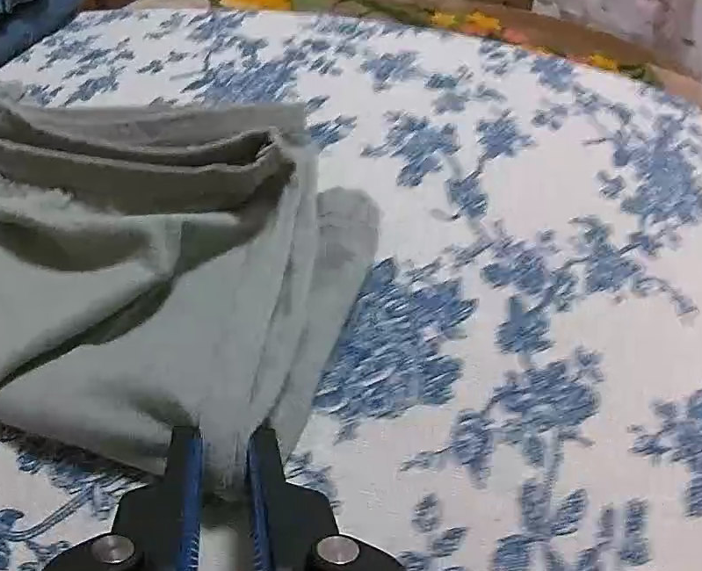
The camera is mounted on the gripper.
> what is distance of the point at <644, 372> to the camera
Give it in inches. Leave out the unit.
6.5
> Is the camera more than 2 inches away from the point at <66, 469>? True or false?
true
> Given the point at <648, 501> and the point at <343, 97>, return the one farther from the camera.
point at <343, 97>
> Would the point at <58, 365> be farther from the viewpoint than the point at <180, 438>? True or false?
true
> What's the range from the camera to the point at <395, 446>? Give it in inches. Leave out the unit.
5.6
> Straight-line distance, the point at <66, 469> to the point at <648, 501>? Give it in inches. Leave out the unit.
6.6
